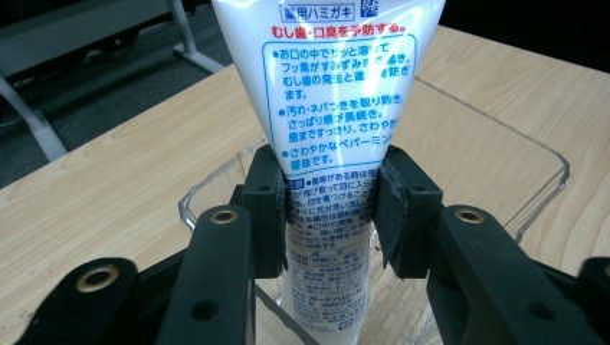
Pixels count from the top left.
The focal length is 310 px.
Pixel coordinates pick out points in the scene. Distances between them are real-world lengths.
**How much is the distance from the spot at (515, 101) to the spot at (430, 95)?**
224 millimetres

**depth from camera for the white toothpaste tube @ (331, 92)**
83 millimetres

**Between the white toothpaste tube @ (331, 92) and the spot at (111, 28), what's the distance?**
1622 millimetres

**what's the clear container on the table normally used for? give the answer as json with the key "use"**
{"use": "holding or storing things"}

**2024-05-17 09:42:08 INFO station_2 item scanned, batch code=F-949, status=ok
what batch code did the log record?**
the log recorded batch code F-949.

**The spot at (112, 99) — depth?**
1452 millimetres

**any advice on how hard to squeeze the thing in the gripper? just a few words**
gently, so nothing squirts out

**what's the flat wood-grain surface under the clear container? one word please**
table

